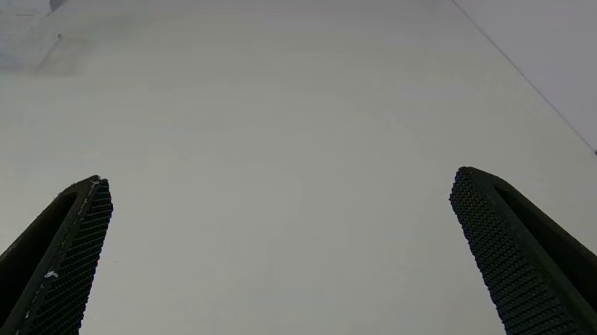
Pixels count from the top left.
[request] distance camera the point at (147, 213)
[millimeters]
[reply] 331 mm
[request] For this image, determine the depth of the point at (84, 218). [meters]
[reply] 0.099 m
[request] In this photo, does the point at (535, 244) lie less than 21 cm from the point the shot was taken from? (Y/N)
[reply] Y
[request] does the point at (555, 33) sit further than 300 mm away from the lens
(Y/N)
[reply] Y
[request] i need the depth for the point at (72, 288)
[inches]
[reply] 3.4 in
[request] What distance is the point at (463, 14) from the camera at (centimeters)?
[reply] 69.6 cm
